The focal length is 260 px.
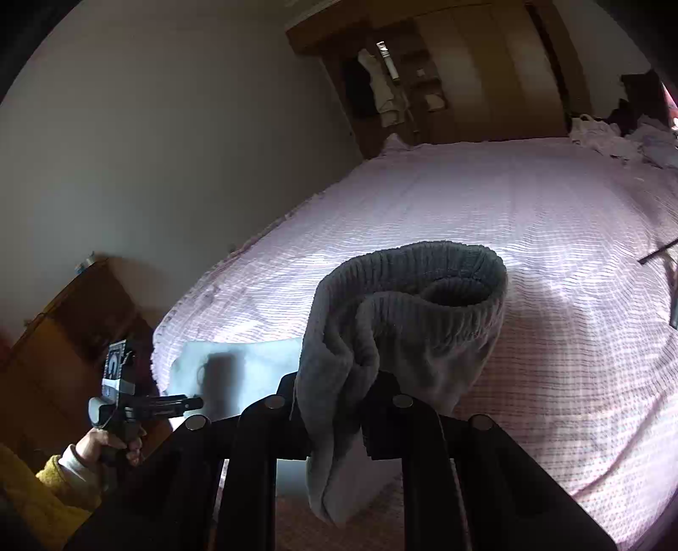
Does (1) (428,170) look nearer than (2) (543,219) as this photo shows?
No

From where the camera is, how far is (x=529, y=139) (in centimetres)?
95.3

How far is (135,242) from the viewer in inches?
44.63

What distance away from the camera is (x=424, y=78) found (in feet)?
6.177

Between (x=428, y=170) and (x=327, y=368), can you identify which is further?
(x=428, y=170)

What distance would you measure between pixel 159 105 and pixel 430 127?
2.403 meters

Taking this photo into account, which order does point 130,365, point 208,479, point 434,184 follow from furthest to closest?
point 434,184 → point 130,365 → point 208,479

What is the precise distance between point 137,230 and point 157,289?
1.223ft

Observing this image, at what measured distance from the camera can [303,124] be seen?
2207mm

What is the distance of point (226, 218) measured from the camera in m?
1.657

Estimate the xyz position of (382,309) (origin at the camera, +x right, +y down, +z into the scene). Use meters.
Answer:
(0.018, 0.010, 0.111)

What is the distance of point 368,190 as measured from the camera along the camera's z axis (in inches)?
33.65

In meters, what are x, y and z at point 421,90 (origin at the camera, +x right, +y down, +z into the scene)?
(0.815, -1.958, 2.000)

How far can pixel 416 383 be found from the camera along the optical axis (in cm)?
12.1

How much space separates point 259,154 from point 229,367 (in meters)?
1.945

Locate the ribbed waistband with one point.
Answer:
[445, 262]

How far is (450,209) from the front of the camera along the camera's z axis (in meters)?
0.534

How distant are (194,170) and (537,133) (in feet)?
9.137

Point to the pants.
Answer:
(407, 305)
